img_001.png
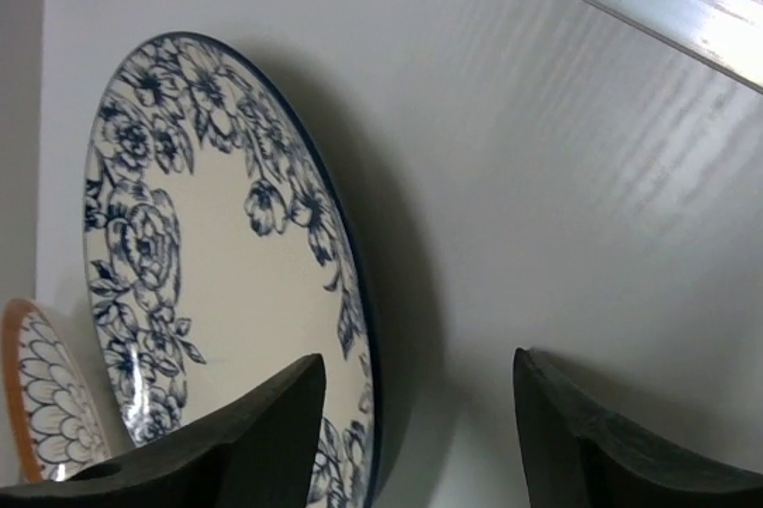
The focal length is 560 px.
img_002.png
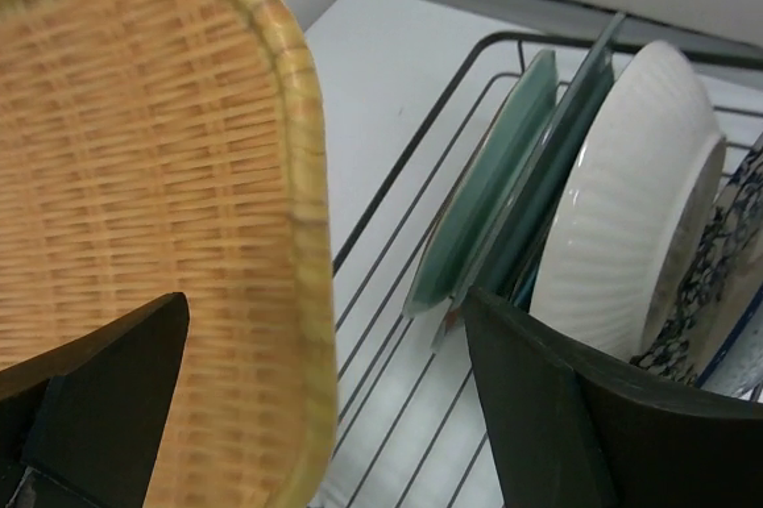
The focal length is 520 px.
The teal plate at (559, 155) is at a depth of 23.0 centimetres.
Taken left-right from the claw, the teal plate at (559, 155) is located 10.1 centimetres right.
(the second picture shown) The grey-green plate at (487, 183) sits 14.6 centimetres from the gripper's fingertips.
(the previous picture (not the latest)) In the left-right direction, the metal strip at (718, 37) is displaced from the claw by 6.2 centimetres right.
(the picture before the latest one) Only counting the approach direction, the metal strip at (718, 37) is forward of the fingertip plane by 3.0 centimetres.
